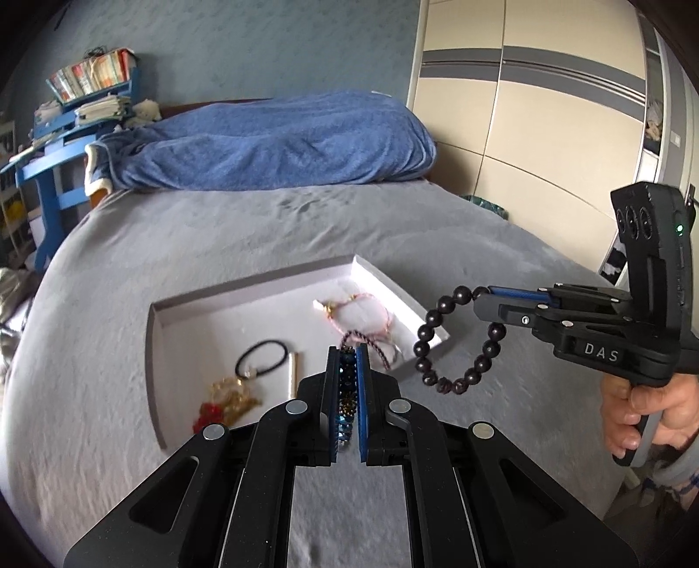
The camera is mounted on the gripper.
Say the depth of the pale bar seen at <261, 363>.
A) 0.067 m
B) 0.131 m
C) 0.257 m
C) 0.257 m
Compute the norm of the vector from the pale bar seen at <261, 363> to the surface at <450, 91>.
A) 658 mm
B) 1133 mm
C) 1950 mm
C) 1950 mm
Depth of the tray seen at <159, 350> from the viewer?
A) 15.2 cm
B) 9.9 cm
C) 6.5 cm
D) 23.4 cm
D) 23.4 cm
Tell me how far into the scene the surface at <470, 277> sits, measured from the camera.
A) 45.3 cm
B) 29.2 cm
A) 45.3 cm
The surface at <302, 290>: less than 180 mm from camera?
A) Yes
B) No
B) No
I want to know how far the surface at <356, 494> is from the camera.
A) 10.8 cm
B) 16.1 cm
B) 16.1 cm
